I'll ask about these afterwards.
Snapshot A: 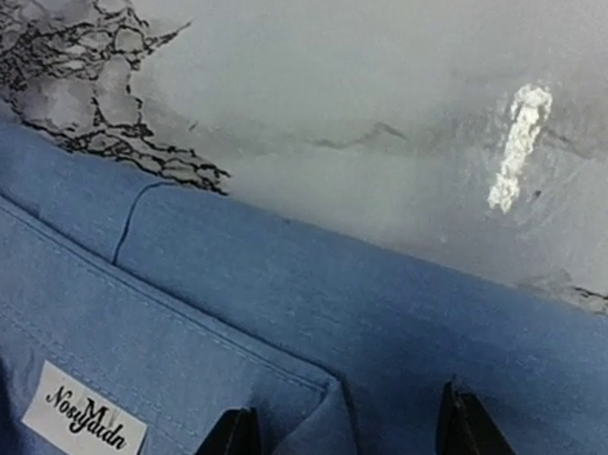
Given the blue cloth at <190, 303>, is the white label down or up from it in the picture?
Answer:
Down.
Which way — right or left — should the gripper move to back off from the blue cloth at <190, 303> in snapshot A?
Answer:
Right.
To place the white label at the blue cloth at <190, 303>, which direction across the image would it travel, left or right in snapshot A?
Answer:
Right.
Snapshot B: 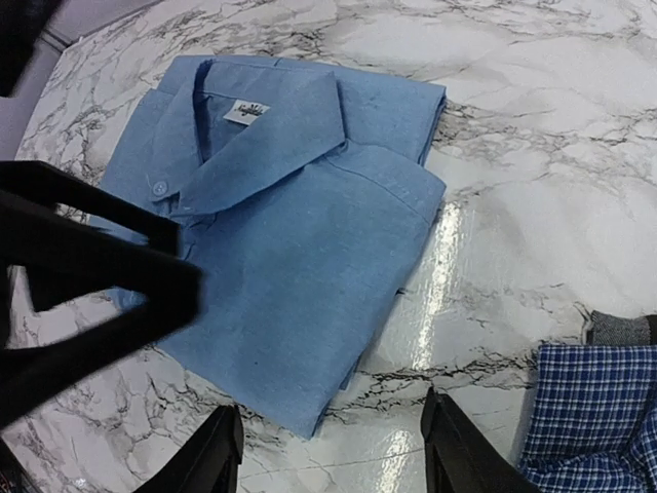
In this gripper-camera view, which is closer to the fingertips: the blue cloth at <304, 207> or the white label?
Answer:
The blue cloth.
